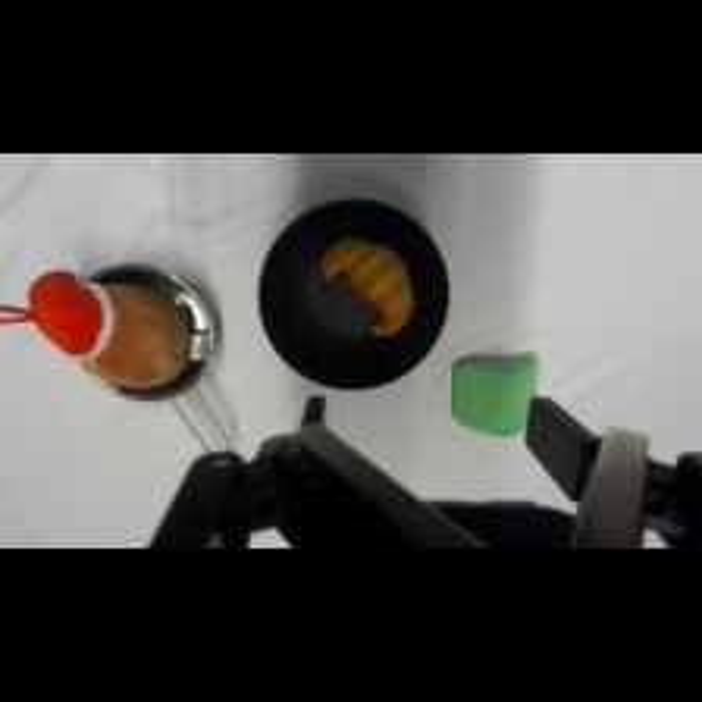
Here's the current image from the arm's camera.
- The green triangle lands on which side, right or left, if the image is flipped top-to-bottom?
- Right.
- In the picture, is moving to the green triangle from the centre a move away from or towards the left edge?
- Away from.
